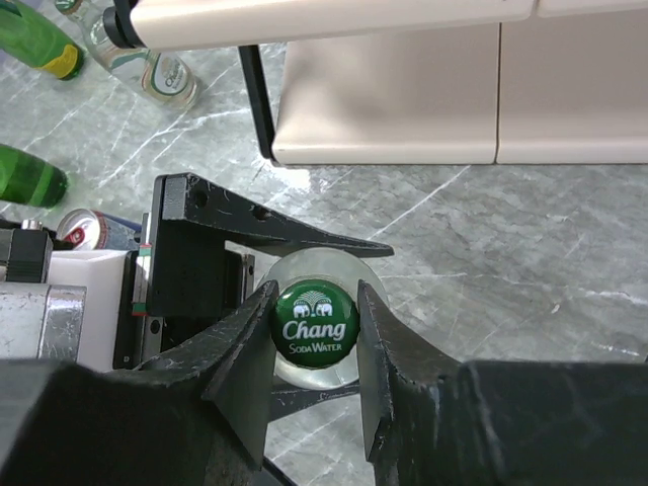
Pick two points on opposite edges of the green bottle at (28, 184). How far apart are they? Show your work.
Real size ~ 6.2 cm
Edges: (25, 203), (35, 156)
Apparent size = sqrt((35 - 25)**2 + (203 - 156)**2) = 48 px
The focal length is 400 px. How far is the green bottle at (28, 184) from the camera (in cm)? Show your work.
Depth = focal length * real size / apparent size = 400 * 6.2 / 48 = 51.7 cm
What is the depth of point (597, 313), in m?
0.348
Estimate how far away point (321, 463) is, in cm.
38.8
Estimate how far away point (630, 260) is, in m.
0.348
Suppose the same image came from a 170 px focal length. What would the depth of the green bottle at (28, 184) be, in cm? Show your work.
Depth = focal length * real size / apparent size = 170 * 6.2 / 48 = 22.0 cm
